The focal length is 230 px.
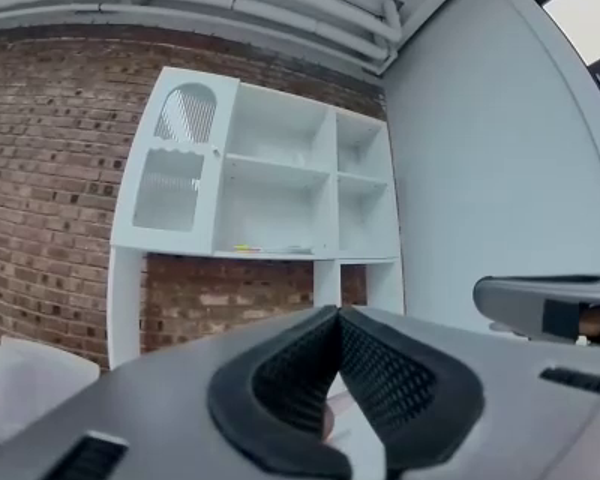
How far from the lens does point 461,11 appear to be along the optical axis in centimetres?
68.3

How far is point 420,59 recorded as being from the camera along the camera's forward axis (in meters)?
1.043

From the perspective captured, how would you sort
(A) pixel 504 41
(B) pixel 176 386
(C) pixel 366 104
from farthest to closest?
(C) pixel 366 104
(A) pixel 504 41
(B) pixel 176 386

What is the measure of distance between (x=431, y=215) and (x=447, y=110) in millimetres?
601

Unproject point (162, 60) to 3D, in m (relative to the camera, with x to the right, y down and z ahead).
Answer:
(-0.795, -0.922, 0.922)

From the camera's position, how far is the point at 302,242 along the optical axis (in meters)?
1.013

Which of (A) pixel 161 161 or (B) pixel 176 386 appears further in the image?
(A) pixel 161 161

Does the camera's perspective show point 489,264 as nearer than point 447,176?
Yes

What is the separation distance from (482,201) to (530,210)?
0.735ft

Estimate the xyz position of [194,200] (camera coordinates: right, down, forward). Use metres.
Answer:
(-0.324, -0.112, 0.664)

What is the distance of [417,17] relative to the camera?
88.8cm

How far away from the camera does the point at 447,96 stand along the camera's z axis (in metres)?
0.911

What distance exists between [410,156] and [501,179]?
0.606 metres

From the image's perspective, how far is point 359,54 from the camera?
44.29 inches

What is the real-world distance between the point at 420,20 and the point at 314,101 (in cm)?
109.2

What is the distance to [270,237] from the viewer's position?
97.6 centimetres

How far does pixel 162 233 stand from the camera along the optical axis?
62.1cm
